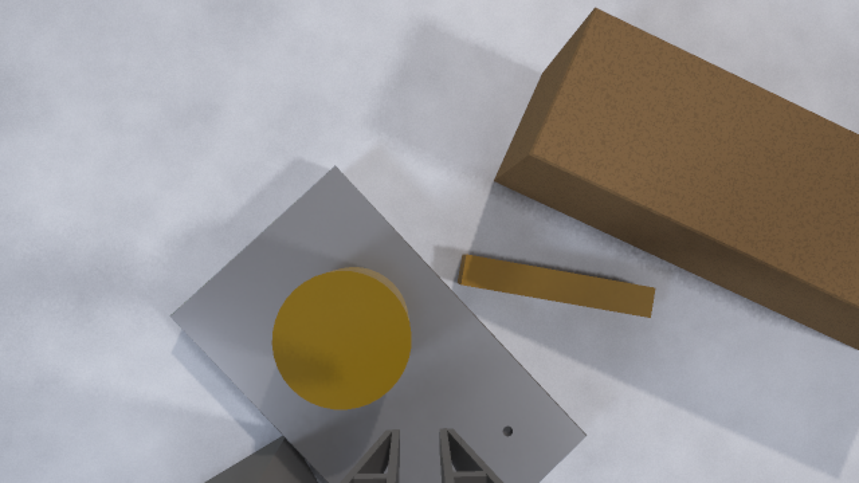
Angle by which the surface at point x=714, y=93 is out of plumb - 90°
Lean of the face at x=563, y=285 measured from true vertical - 90°
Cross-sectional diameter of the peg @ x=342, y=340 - 4.7 cm
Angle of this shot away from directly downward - 3°
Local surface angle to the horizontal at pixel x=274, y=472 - 90°
